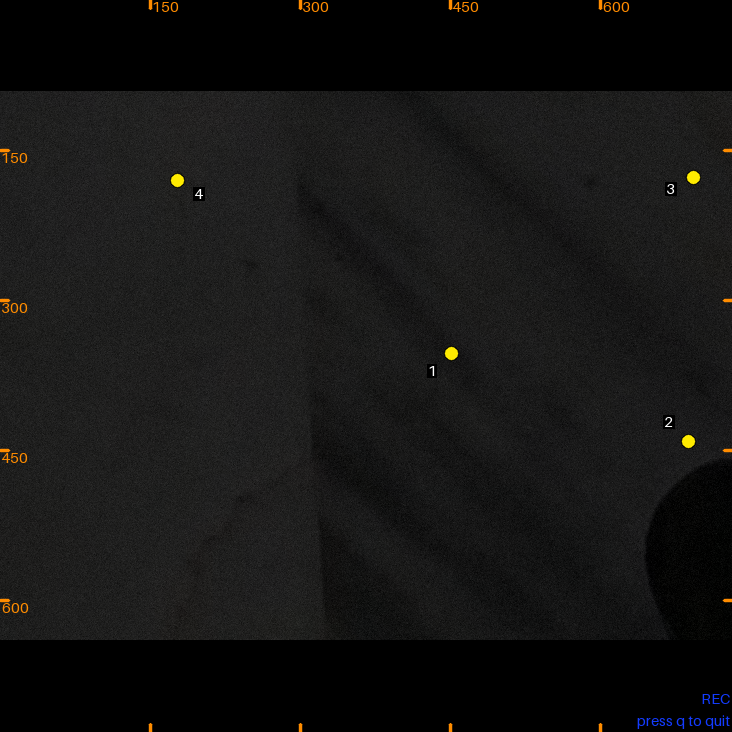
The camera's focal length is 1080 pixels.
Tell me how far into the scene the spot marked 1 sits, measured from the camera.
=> 641 mm
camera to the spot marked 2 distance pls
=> 672 mm
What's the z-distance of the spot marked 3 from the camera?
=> 672 mm
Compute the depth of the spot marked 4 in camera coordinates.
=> 605 mm
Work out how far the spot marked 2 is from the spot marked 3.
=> 156 mm
